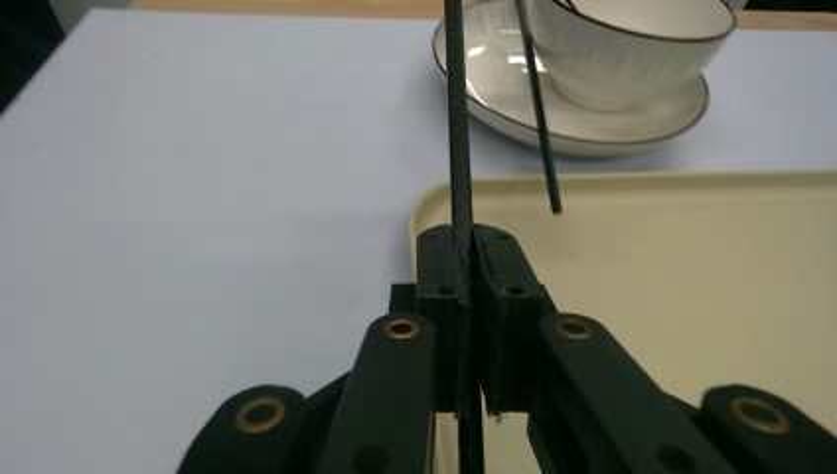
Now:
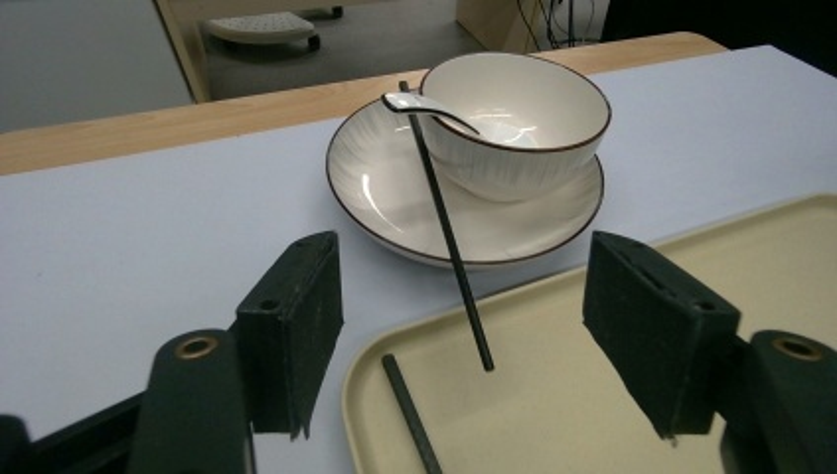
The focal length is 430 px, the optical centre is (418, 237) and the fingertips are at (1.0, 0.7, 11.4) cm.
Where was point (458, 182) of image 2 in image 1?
[559, 79]
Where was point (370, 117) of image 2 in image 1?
[479, 12]
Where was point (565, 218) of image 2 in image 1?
[657, 131]
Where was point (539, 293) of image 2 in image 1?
[618, 186]
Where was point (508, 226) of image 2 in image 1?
[598, 130]
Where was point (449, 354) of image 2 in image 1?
[517, 213]
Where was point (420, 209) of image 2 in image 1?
[516, 100]
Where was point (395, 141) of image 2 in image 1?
[499, 43]
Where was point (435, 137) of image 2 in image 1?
[544, 20]
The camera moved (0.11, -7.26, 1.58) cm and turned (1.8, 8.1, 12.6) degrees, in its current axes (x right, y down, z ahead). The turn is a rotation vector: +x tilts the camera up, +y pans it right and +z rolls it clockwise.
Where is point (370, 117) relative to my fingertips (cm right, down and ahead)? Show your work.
In image 1: (479, 12)
Lens distortion: small
With the camera's turn undone = (479, 12) rotated by (-1.8, -8.1, -12.6) degrees = (370, 28)
Parallax in y = 28 - 117 = -89 px
Pixels from centre = 28 - 237 = -209 px
Depth = (focal length * move down - pixels from centre * move ahead) / parallax = (430 * (-7.26) - (-209) * 1.58) / (-89) = (-3121.8 - (-330.22)) / (-89) = -2791.58 / (-89) = 31.4 cm
Right of the camera = (x - centre x) * depth / focal length = (370 - 418) * 31.4 / 430 = -3.5 cm
Down from the camera = (y - centre y) * depth / focal length = (117 - 237) * 31.4 / 430 = -8.8 cm
From the fingertips = (right, down, depth) - fingertips = (-3.5, -8.8, 31.4) - (1.0, 0.7, 11.4) = (-4.5, -9.5, 20.0) cm
Would the fingertips close on that exact spot? no
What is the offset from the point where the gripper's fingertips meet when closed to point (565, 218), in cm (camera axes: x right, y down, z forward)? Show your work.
In image 1: (657, 131)
Lens distortion: small
With the camera's turn undone = (657, 131) rotated by (-1.8, -8.1, -12.6) degrees = (557, 111)
Parallax in y = 111 - 218 = -107 px
Pixels from centre = 111 - 237 = -126 px
Depth = (focal length * move down - pixels from centre * move ahead) / parallax = (430 * (-7.26) - (-126) * 1.58) / (-107) = (-3121.8 - (-199.08)) / (-107) = -2922.72 / (-107) = 27.3 cm
Right of the camera = (x - centre x) * depth / focal length = (565 - 418) * 27.3 / 430 = 9.3 cm
Down from the camera = (y - centre y) * depth / focal length = (218 - 237) * 27.3 / 430 = -1.2 cm
From the fingertips = (right, down, depth) - fingertips = (9.3, -1.2, 27.3) - (1.0, 0.7, 11.4) = (8.3, -1.9, 15.9) cm
Would the fingertips close on that exact spot? no
